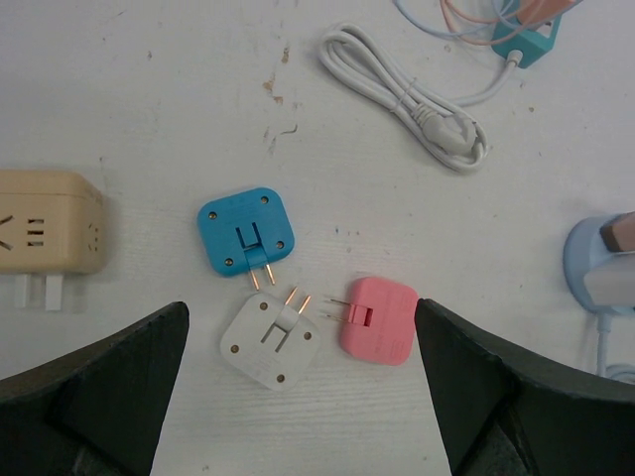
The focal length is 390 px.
Looking at pixel column 257, row 111 and pixel column 36, row 361, the one further back is pixel column 257, row 111.
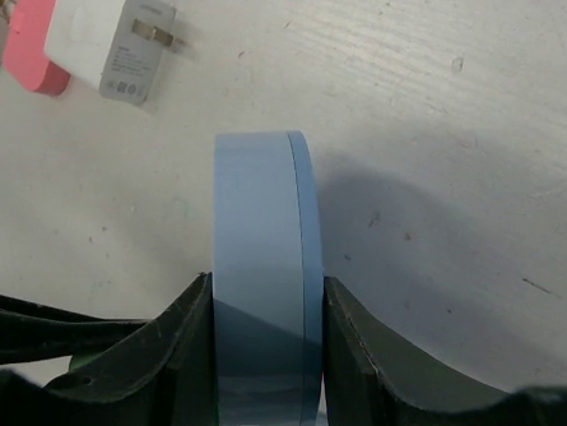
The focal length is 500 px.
Looking at pixel column 173, row 371 and pixel column 311, row 286, the one further back is pixel column 311, row 286.
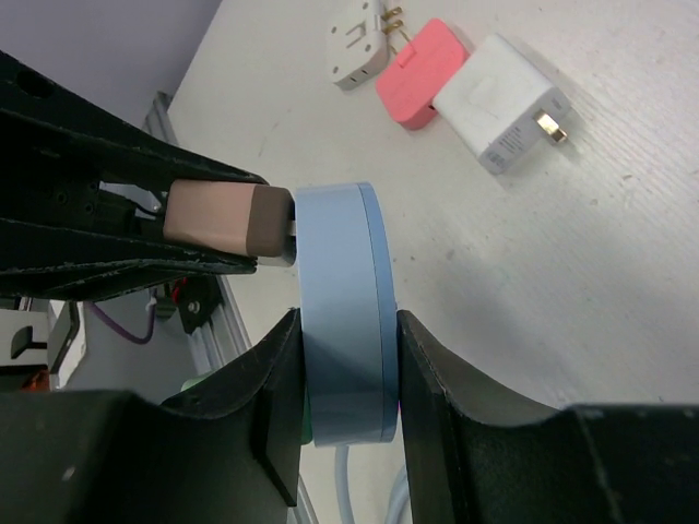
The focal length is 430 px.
Looking at pixel column 212, row 257 and pixel column 478, row 280, the one further back is pixel column 478, row 280.
